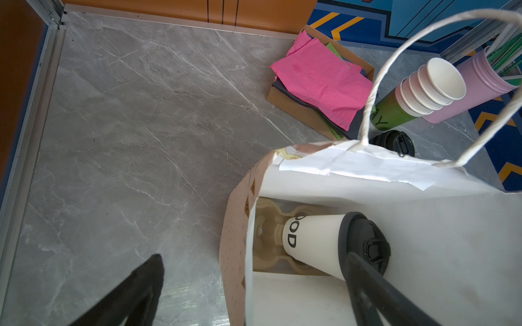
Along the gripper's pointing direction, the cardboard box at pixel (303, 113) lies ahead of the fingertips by 349 mm.
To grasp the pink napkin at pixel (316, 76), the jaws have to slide right.
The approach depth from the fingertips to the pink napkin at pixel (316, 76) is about 404 mm.
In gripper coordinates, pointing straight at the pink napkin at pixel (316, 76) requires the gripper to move up.
